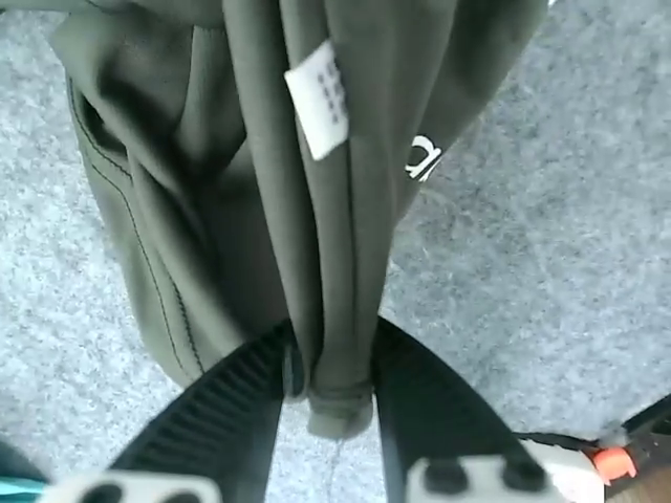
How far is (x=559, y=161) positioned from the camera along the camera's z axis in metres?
0.191

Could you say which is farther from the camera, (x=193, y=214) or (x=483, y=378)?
(x=483, y=378)

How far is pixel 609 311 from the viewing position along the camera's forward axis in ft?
0.722

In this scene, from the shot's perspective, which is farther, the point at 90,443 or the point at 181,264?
the point at 90,443

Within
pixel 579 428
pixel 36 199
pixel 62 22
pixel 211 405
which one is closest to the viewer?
pixel 211 405

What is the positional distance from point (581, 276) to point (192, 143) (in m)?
0.174

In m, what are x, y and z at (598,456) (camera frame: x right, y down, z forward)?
(0.138, 0.107, 0.248)

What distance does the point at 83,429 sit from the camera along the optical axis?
243 millimetres

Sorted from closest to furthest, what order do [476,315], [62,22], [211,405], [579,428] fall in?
[211,405] → [62,22] → [476,315] → [579,428]

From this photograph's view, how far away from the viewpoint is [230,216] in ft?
0.576

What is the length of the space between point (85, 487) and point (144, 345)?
6.33 inches

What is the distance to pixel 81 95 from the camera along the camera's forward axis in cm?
16.9

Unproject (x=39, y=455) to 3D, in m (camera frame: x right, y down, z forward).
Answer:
(-0.156, 0.107, 0.250)

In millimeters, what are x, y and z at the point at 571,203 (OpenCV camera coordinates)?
(99, -21, 199)

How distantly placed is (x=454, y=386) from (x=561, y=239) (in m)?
0.130

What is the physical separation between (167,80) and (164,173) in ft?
0.103

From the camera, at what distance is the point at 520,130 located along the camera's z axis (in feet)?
0.611

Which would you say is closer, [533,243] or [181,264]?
[181,264]

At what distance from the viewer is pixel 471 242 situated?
20.5 centimetres

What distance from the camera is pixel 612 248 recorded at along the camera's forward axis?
20.7cm

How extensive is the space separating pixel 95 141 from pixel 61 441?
0.164 metres

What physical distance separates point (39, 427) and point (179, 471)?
0.211m

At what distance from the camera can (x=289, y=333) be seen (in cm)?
12.5
